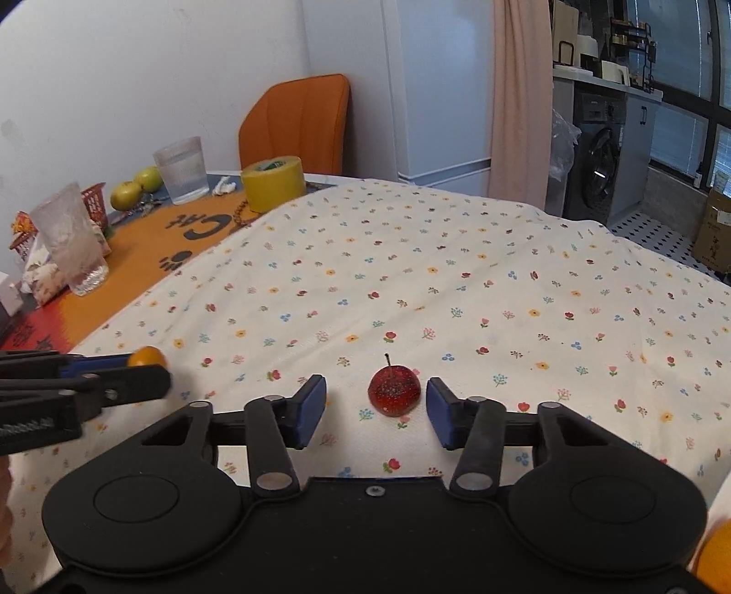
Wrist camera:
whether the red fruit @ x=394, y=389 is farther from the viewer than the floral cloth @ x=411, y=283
no

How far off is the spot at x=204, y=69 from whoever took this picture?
82.8 cm

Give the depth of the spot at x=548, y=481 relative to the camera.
5.2 cm

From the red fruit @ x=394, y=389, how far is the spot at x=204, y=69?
120.1 cm

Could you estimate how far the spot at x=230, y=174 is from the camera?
57.4 cm

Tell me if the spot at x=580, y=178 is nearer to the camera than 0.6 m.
no

